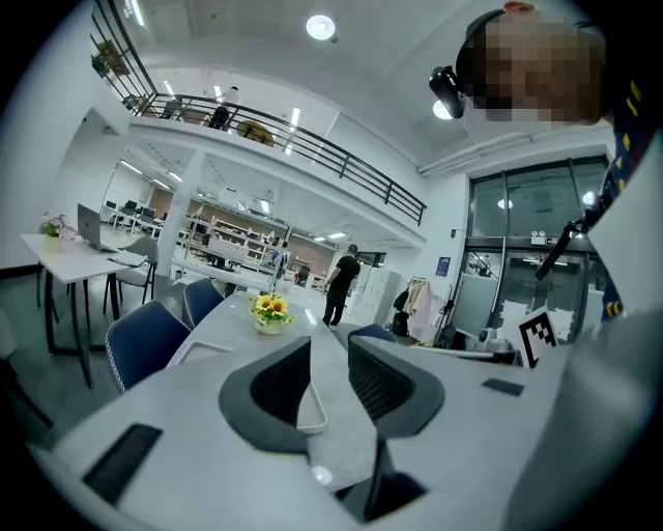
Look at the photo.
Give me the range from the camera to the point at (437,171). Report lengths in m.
3.53

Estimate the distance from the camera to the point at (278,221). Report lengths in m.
2.76

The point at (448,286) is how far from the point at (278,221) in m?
3.60

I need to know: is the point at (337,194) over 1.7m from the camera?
yes

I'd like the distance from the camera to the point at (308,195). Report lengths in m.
3.21

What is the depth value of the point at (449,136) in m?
2.79

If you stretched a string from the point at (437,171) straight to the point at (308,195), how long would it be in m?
3.65

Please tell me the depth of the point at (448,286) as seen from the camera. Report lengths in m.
2.77

